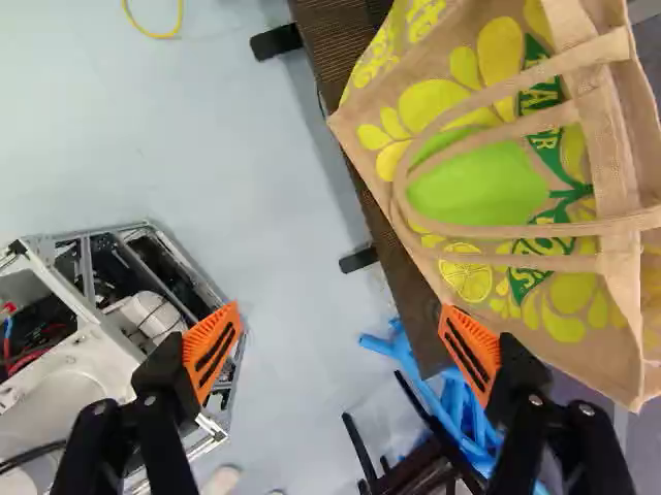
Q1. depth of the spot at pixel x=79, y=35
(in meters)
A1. 0.76 meters

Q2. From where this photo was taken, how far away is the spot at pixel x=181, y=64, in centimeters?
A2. 85 centimeters

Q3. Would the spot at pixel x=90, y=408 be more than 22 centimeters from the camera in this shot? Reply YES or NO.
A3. NO

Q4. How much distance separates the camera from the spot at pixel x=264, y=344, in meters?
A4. 1.14 meters

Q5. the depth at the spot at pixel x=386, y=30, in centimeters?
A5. 32 centimeters

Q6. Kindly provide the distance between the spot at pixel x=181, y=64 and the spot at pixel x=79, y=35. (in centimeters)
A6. 32 centimeters

